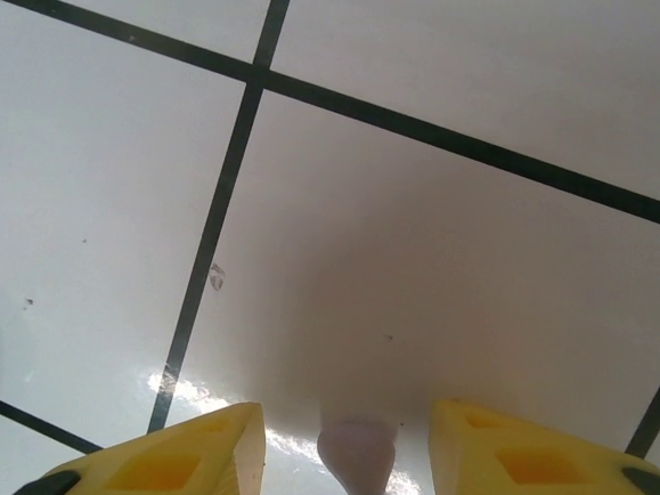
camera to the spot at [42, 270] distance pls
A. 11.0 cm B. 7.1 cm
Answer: A.
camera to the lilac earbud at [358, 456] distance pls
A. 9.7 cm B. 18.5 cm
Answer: A.
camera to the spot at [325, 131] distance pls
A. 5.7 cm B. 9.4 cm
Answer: B.
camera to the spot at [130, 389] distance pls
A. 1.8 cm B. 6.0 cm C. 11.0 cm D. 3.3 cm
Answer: C.
